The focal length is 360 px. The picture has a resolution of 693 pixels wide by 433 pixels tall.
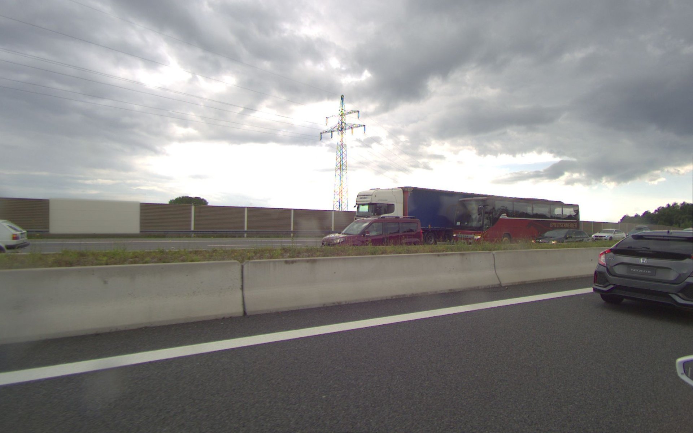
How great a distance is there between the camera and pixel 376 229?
14837 millimetres

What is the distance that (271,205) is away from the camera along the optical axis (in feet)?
123

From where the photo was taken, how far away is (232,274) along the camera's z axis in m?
5.52

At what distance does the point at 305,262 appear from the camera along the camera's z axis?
6.16 meters

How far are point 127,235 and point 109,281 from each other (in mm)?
24489

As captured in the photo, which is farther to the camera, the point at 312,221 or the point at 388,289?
the point at 312,221

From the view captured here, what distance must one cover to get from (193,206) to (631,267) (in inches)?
1356

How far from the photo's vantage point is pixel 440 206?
2622cm

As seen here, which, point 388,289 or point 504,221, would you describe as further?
point 504,221

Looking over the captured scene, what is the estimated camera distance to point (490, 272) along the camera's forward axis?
849 centimetres

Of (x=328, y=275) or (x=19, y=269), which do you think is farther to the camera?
(x=328, y=275)

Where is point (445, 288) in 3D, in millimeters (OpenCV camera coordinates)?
(2036, 1412, 7545)

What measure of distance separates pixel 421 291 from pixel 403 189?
57.9ft

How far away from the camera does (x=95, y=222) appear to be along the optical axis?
1176 inches

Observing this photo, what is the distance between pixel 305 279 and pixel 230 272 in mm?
1289

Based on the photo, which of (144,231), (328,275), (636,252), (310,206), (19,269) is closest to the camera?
(19,269)

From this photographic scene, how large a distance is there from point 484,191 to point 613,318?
83.0 feet

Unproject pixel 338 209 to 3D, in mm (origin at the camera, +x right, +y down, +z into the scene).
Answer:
(-1235, -1118, 41591)

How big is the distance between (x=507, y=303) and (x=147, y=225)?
3275cm

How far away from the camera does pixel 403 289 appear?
7036 mm

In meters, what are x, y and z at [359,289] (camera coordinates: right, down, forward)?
(0.19, 1.24, 6.57)

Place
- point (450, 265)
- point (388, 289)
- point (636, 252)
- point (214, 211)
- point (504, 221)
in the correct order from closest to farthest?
1. point (636, 252)
2. point (388, 289)
3. point (450, 265)
4. point (504, 221)
5. point (214, 211)

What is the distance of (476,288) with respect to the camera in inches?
310
